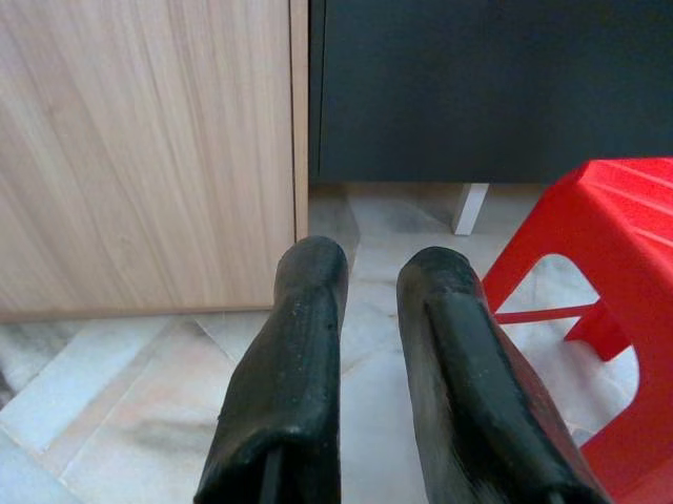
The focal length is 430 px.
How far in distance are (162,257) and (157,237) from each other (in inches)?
1.59

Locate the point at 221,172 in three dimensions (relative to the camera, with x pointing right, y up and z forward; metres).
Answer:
(-0.142, 0.095, 0.511)

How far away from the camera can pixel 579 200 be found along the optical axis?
397 mm

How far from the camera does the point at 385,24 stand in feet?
1.819

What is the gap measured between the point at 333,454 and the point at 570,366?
0.840 meters

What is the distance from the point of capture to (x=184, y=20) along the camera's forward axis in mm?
385

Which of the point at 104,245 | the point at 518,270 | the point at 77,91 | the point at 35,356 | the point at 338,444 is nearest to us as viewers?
the point at 338,444

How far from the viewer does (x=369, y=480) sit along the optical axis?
0.623m

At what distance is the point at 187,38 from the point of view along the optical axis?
1.299 feet

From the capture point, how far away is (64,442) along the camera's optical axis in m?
0.633

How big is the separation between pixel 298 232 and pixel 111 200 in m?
0.237

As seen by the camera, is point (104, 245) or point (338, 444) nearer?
point (338, 444)

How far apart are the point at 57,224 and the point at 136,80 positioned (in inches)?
9.73

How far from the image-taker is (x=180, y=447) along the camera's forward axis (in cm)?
64.0

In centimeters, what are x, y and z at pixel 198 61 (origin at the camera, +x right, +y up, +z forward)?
(-13.8, 18.6, 41.3)

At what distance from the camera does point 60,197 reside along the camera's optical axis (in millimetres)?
518

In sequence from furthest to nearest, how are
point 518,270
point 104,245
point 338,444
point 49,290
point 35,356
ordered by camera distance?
point 35,356
point 49,290
point 104,245
point 518,270
point 338,444

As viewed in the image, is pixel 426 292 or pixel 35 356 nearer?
pixel 426 292

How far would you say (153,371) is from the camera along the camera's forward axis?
0.721 m

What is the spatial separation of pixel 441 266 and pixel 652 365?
331 millimetres

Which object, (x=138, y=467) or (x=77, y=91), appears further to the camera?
(x=138, y=467)

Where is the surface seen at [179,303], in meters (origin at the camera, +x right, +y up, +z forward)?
(-0.262, -0.084, 0.694)

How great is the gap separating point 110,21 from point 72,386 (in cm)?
57.8
